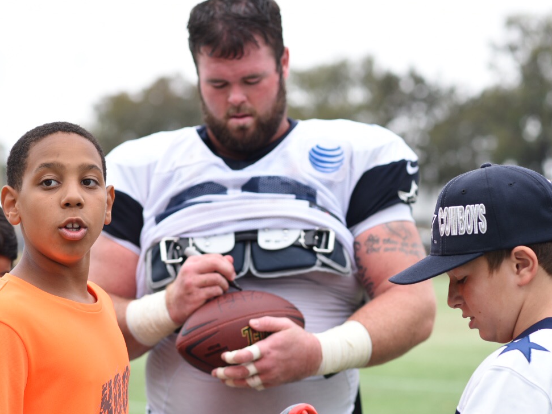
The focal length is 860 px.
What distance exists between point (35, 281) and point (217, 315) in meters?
0.69

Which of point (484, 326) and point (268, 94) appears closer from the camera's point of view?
point (484, 326)

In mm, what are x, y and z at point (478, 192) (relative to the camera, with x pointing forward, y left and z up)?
(1937, -452, 33)

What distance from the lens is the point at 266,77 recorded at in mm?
2808

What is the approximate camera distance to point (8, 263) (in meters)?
2.62

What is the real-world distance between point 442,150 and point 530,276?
1791 inches

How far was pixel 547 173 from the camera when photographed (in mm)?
45326

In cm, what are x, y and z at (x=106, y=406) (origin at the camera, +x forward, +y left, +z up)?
(197, 39, -46)

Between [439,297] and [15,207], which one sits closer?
[15,207]

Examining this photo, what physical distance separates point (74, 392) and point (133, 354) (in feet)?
3.41

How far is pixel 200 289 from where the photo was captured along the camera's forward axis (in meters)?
2.55

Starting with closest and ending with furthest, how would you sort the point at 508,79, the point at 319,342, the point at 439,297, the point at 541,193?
the point at 541,193 → the point at 319,342 → the point at 439,297 → the point at 508,79

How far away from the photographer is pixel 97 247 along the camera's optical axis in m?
2.94

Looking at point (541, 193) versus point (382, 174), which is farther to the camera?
point (382, 174)

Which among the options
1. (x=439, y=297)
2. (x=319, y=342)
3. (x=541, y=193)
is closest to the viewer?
(x=541, y=193)

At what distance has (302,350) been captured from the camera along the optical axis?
243cm

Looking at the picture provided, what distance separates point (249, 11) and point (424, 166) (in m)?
44.7

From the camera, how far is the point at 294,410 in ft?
6.25

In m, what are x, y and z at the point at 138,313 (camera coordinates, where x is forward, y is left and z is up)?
(2.69, 0.43, -0.33)

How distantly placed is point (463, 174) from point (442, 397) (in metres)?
6.49

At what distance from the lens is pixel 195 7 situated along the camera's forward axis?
2869 mm

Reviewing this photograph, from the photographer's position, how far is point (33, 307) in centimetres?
184

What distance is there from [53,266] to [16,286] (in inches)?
4.3
